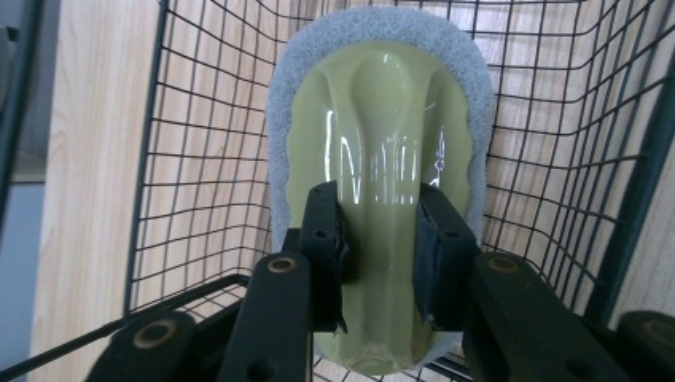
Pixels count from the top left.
Depth estimate for the spot at (440, 153), please.
9.8 centimeters
Nearer to camera: the spot at (550, 45), or the spot at (110, 48)?
The spot at (550, 45)
Depth to the spot at (411, 331), please.
9.0 centimeters
Distance, the spot at (497, 220) to the spot at (411, 331)?
8.5 centimeters
